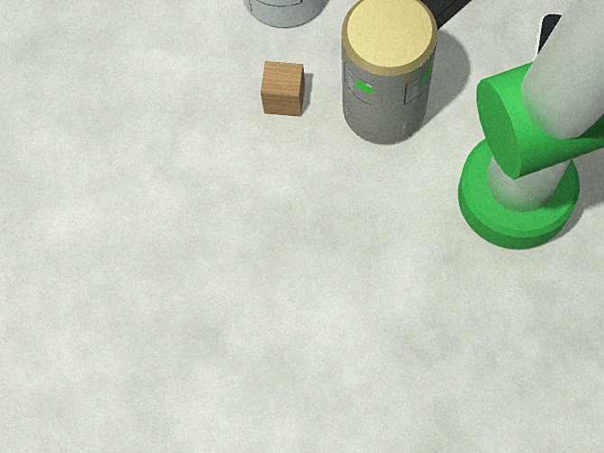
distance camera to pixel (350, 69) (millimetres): 706
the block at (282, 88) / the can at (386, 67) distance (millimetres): 118
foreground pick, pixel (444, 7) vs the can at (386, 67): can at (386, 67)
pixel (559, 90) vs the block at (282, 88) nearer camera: pixel (559, 90)
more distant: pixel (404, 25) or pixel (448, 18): pixel (448, 18)
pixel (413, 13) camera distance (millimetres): 694
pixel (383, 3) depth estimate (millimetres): 697
